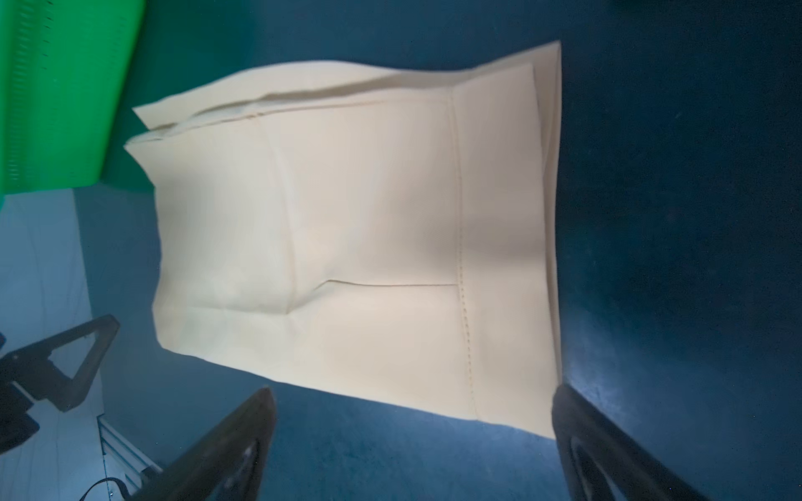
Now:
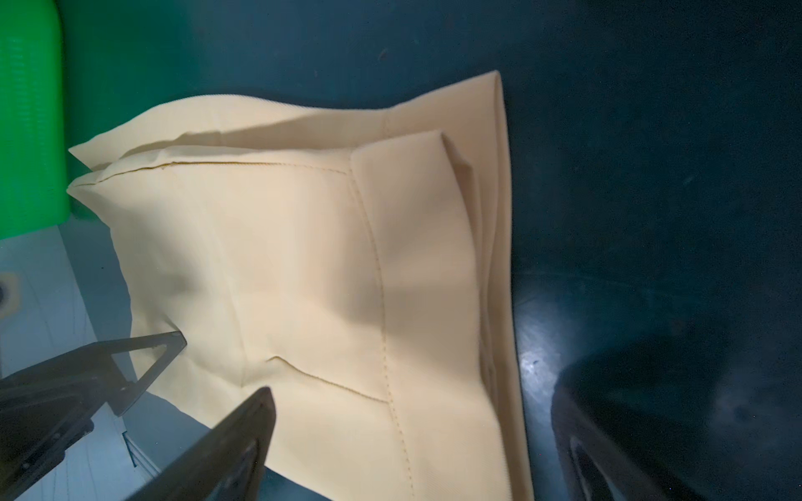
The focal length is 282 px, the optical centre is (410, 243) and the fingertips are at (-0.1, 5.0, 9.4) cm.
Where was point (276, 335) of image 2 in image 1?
[335, 260]
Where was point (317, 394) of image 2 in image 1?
[376, 299]
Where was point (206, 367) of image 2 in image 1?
[243, 309]
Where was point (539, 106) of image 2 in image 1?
[584, 70]
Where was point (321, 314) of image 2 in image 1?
[393, 227]
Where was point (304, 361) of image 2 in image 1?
[365, 273]
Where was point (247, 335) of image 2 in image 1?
[302, 267]
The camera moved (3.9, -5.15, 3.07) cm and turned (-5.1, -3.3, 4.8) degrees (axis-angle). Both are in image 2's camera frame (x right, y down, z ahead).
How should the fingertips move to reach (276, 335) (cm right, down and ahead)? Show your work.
Same point in image 1: (335, 260)
Lens distortion: small
Corrected for the turn = (335, 260) rotated by (5.1, 3.3, -4.8) degrees = (353, 240)
Disparity in y = 240 − 335 = -95 px
Pixels from centre = 240 − 243 = -3 px
Depth = (focal length × move down − pixels from centre × move ahead) / disparity = (282 × (-5.15) − (-3) × 3.07) / (-95) = (-1452.3 − (-9.21)) / (-95) = -1443.09 / (-95) = 15.2 cm
Right of the camera ≈ -7.2 cm
Down from the camera ≈ 4.7 cm
Offset = (right, down, depth) − fingertips = (-7.2, 4.7, 15.2) − (-0.1, 5.0, 9.4) = (-7.1, -0.3, 5.8) cm
Between the fingers? no
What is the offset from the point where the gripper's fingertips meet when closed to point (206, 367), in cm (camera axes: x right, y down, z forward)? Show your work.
Same point in image 1: (243, 309)
Lens distortion: small
Corrected for the turn = (243, 309) rotated by (5.1, 3.3, -4.8) degrees = (272, 294)
Disparity in y = 294 − 367 = -73 px
Pixels from centre = 294 − 243 = 51 px
Depth = (focal length × move down − pixels from centre × move ahead) / disparity = (282 × (-5.15) − 51 × 3.07) / (-73) = (-1452.3 − 156.57) / (-73) = -1608.87 / (-73) = 22.0 cm
Right of the camera ≈ -15.9 cm
Down from the camera ≈ 9.2 cm
Offset = (right, down, depth) − fingertips = (-15.9, 9.2, 22.0) − (-0.1, 5.0, 9.4) = (-15.8, 4.2, 12.6) cm
Between the fingers? no
